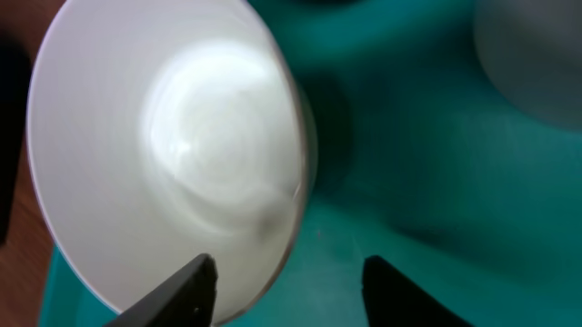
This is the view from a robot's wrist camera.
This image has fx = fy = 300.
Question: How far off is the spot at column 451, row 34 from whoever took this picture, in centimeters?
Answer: 10.0 cm from the camera.

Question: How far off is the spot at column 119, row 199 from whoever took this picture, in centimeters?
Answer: 13.2 cm from the camera.

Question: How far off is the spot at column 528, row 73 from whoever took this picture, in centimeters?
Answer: 9.3 cm from the camera.

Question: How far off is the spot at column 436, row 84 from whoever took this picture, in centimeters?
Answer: 10.4 cm from the camera.

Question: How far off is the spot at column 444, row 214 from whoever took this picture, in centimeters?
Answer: 10.8 cm from the camera.

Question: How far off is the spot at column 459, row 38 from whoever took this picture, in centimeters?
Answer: 9.9 cm from the camera.

